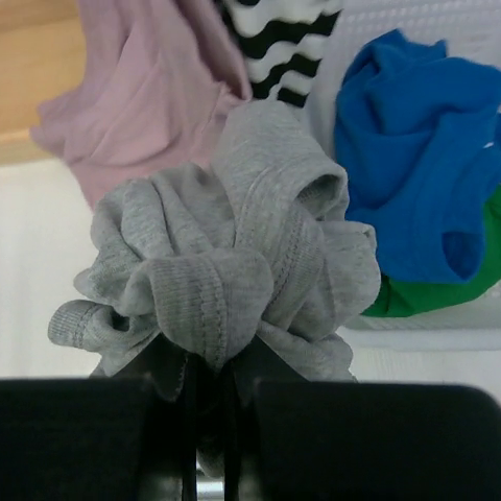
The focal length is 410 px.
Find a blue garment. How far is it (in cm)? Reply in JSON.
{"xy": [426, 145], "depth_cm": 35.2}
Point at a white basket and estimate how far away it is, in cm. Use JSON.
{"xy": [500, 33], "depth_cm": 42.9}
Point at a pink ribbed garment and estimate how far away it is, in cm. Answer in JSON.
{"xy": [152, 96], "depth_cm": 43.5}
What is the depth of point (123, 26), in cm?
46.4
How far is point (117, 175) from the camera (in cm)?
50.0
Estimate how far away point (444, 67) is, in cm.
35.3
